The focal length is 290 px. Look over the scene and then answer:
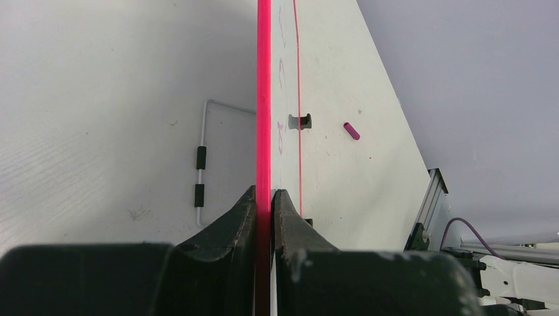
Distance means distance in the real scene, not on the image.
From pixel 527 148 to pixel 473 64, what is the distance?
0.788 feet

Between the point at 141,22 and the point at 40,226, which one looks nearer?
the point at 40,226

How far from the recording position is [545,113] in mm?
595

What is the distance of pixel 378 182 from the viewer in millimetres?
596

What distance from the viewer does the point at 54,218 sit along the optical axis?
232mm

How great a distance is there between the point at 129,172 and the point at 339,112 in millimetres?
375

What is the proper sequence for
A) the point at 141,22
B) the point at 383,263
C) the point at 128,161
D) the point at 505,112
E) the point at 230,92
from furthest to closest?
the point at 505,112 → the point at 230,92 → the point at 141,22 → the point at 128,161 → the point at 383,263

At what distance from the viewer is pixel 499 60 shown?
0.59 meters

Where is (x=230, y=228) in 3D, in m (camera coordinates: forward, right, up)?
(0.091, -0.015, -0.021)

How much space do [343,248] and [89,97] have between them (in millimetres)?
424

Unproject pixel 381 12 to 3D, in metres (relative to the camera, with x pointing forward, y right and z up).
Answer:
(0.656, 0.240, 0.346)

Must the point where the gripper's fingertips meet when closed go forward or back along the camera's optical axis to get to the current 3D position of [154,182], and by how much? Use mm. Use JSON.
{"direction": "forward", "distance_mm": 141}

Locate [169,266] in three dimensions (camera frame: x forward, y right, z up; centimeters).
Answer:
(3.4, -1.3, -1.3)

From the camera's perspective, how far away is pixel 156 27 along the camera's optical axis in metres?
0.31

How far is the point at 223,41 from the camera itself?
37.0 centimetres

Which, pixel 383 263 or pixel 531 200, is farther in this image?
pixel 531 200

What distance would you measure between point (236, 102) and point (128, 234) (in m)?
0.20

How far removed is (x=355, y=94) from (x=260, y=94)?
1.629 ft

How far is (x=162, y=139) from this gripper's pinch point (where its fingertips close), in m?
0.20

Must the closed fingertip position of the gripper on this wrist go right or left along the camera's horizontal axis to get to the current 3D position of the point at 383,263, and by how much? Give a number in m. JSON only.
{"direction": "right", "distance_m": 0.018}

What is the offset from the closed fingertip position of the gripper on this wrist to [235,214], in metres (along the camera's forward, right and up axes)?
(-0.046, -0.010, -0.002)

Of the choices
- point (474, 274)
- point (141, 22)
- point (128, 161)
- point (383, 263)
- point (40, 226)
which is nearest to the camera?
point (383, 263)

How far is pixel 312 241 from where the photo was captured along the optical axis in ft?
0.27

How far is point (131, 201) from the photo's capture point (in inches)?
10.75

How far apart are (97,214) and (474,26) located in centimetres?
72.6

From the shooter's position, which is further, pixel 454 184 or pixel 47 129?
pixel 454 184

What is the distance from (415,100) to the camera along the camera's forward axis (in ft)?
2.40
